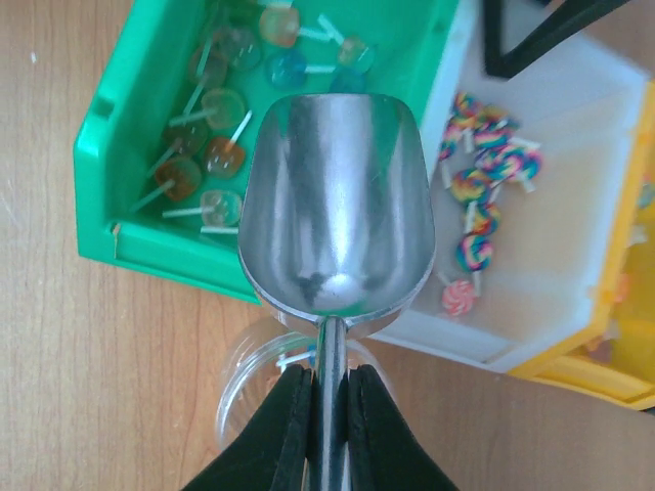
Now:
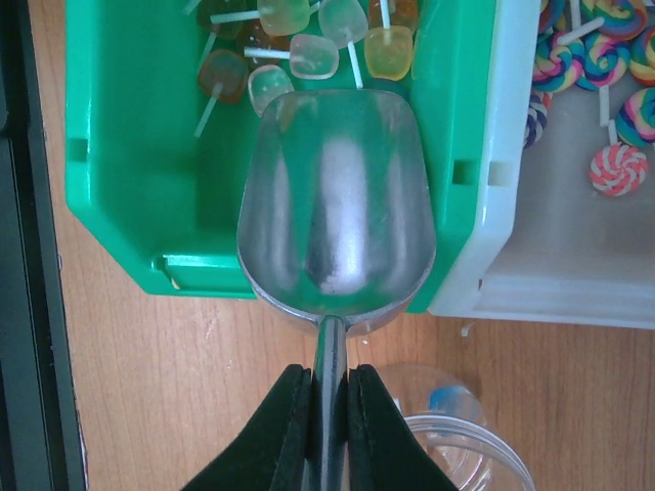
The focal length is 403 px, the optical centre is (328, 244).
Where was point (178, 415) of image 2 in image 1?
[58, 369]
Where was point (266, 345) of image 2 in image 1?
[163, 295]
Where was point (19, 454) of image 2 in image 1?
out of view
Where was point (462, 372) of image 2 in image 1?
hidden
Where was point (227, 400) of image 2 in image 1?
[117, 351]
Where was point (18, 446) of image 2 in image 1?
out of view
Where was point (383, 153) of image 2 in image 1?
moved
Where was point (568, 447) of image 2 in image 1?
[409, 385]
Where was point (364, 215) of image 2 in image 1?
moved
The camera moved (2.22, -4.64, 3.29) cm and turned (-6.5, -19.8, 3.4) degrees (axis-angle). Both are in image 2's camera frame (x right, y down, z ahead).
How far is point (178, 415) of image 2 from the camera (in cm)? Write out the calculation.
Match in image 1: (58, 369)
Lens distortion: small
With the camera's turn undone = (58, 369) rotated by (6.5, 19.8, -3.4) degrees = (237, 316)
Shift in y = 316 - 415 = -99 px
Pixels from centre = 316 - 244 = 72 px
Depth = (focal length · move down - pixels from centre · move ahead) / shift = (403 · (-4.64) - 72 · 3.29) / (-99) = (-1869.92 - 236.88) / (-99) = -2106.8 / (-99) = 21.3 cm
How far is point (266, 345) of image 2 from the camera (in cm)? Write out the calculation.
Match in image 1: (163, 295)
Lens distortion: small
With the camera's turn undone = (163, 295) rotated by (6.5, 19.8, -3.4) degrees = (313, 252)
Shift in y = 252 - 345 = -93 px
Pixels from centre = 252 - 244 = 8 px
Depth = (focal length · move down - pixels from centre · move ahead) / shift = (403 · (-4.64) - 8 · 3.29) / (-93) = (-1869.92 - 26.32) / (-93) = -1896.24 / (-93) = 20.4 cm
